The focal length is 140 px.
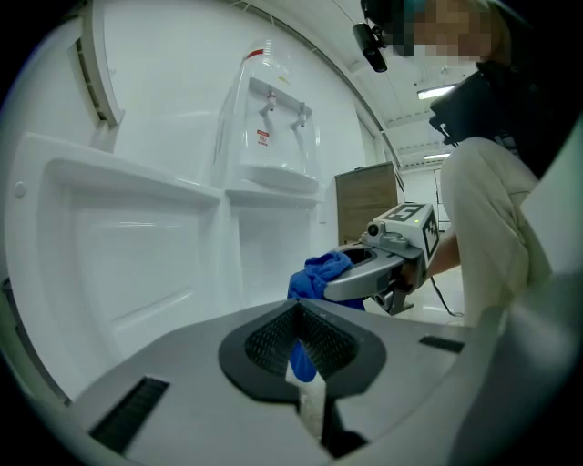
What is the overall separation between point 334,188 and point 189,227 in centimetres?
115.4

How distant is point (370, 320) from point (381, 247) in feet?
0.44

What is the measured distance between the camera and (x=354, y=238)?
1059 mm

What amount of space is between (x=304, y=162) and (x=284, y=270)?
1.268ft

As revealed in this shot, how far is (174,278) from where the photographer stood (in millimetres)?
168

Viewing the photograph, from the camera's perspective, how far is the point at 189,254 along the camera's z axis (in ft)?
0.66

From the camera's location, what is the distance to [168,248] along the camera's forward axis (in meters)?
0.17

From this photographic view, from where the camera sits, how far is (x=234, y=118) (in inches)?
9.70

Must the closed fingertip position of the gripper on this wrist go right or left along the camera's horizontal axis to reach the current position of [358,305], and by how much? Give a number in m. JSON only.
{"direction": "right", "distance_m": 0.070}

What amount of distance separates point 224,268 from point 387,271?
0.878ft

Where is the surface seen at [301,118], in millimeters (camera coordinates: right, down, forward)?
(27, -349, 353)

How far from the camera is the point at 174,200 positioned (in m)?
0.17

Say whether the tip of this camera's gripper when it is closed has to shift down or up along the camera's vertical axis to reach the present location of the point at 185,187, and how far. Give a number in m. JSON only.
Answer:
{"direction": "up", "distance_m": 0.118}

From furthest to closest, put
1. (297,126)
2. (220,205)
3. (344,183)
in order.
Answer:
(344,183)
(297,126)
(220,205)

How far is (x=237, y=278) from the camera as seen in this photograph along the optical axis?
28.2cm

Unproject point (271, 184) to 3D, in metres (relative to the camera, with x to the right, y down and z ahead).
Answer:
(-0.048, -0.109, 0.303)

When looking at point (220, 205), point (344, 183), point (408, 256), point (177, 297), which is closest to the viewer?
point (408, 256)

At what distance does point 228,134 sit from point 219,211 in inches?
7.21

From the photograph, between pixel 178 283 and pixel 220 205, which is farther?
pixel 220 205

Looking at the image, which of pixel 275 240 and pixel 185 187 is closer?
pixel 185 187

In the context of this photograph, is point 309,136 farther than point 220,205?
Yes

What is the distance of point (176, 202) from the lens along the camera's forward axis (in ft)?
0.57

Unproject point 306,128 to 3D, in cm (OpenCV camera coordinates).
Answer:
(4.6, -35.9, 41.1)

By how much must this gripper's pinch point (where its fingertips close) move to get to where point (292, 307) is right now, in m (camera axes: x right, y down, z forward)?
(-0.008, 0.004, -0.013)

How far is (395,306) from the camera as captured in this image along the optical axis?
15.9 centimetres

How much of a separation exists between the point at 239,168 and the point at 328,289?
270 mm

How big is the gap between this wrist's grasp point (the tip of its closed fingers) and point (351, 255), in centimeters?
12.0
